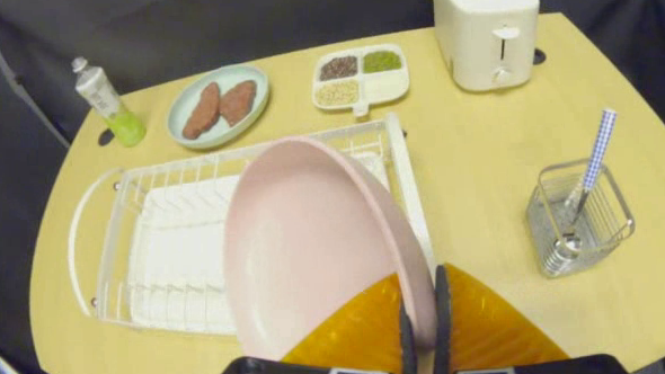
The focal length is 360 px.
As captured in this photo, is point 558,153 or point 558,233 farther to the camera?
point 558,153

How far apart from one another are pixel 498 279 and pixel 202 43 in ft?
2.533

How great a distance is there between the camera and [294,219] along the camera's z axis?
0.783ft

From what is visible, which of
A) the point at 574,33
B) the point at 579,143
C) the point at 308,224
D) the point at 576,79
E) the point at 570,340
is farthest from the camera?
the point at 574,33

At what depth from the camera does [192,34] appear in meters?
0.705

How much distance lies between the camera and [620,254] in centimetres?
29.2

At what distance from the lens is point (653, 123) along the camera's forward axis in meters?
0.353

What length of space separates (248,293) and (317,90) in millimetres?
418

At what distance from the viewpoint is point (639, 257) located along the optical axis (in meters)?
0.279

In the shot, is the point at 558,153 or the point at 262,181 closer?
the point at 262,181

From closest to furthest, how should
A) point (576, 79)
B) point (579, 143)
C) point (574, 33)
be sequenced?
point (579, 143) < point (576, 79) < point (574, 33)

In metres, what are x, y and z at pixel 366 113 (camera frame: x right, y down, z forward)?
(0.048, -0.121, 0.511)

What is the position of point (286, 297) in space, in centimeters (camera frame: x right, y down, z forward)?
(-3.5, 8.7, 23.8)

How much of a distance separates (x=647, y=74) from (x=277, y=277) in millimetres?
1027

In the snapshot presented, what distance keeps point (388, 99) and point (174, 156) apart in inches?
15.08

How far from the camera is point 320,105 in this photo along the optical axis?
552 millimetres

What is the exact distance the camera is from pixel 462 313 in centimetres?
11.0

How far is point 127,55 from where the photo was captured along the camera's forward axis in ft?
2.434

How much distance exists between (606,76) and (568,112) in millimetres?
132

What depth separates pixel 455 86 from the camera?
0.523 metres

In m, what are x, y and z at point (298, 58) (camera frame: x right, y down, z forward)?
(-0.080, -0.292, 0.694)

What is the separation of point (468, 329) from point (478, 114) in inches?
17.46

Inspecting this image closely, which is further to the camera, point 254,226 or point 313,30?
point 313,30
